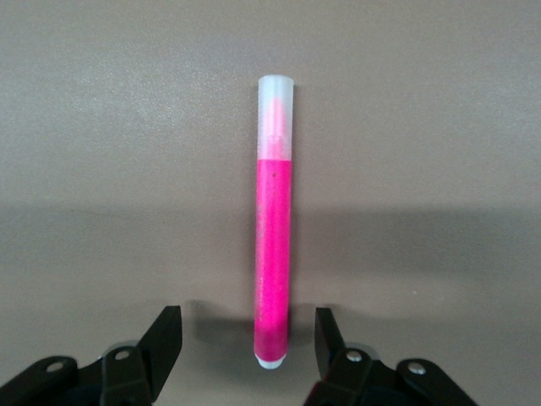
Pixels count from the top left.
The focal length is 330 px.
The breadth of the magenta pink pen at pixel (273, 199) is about 1.5 centimetres.
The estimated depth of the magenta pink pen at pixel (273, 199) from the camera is 14.2 centimetres.
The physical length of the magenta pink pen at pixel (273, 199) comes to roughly 13.1 centimetres.
